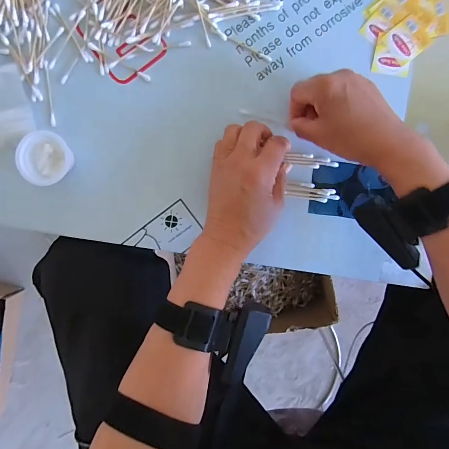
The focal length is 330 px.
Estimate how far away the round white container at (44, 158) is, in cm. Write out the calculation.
Edge pixels: (14, 158), (74, 158)
Physical size ≈ 6.4 cm
Apparent size = 74 − 14 = 60 px
Depth = focal length × physical size ÷ apparent size = 330 × 6.4 ÷ 60 = 35.2 cm
